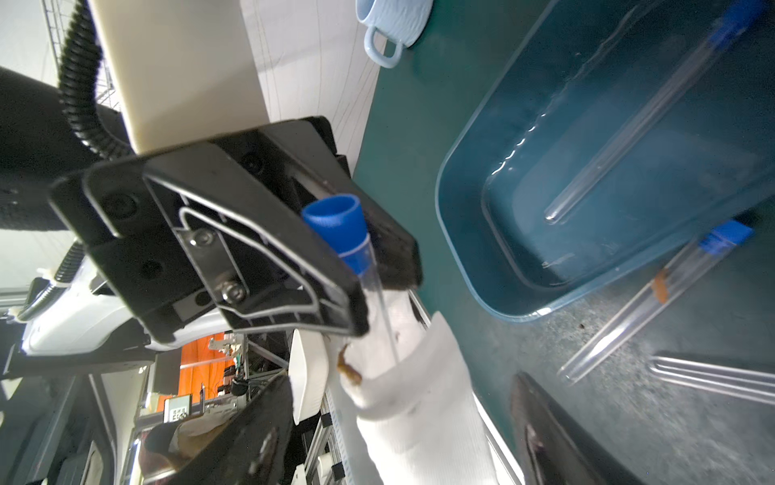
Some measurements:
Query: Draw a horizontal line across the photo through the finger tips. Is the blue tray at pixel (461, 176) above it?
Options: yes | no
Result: yes
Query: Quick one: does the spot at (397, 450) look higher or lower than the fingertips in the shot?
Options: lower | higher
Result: lower
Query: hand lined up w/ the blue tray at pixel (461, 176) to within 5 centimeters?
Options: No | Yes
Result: No
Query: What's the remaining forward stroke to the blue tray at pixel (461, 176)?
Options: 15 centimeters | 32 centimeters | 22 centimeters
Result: 22 centimeters
